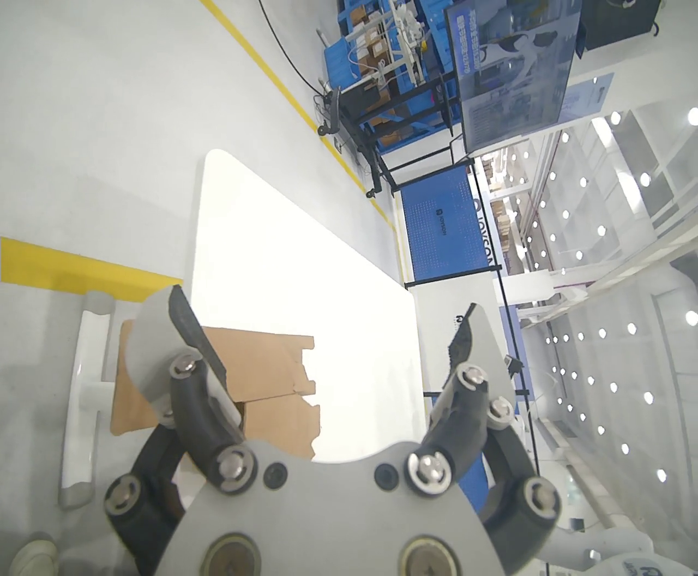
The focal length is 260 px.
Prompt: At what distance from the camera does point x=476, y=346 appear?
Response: About 98 millimetres.

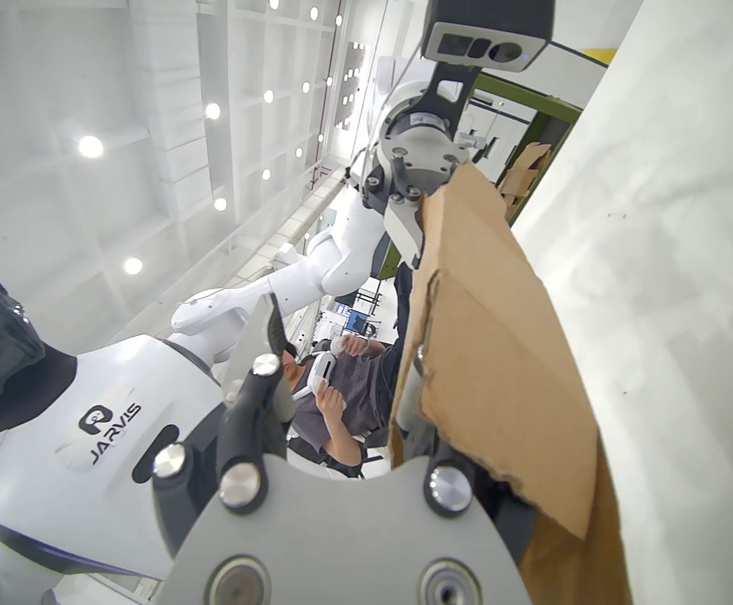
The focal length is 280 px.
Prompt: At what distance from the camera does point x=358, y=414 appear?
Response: About 1031 millimetres.

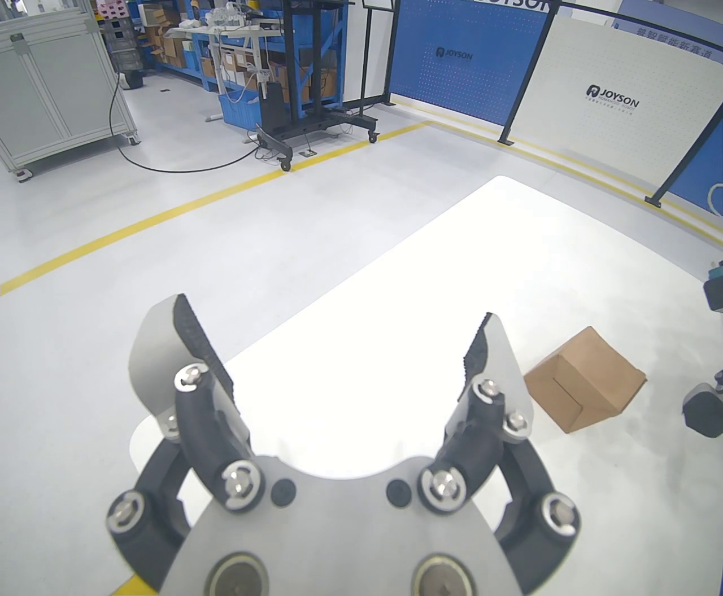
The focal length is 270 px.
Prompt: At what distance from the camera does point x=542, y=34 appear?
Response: About 2028 millimetres.

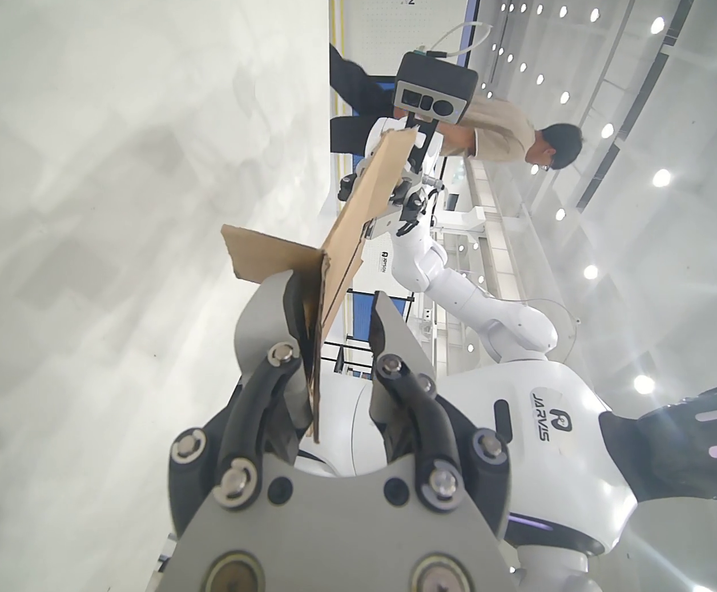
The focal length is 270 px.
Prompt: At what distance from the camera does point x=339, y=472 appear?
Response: About 525 millimetres.

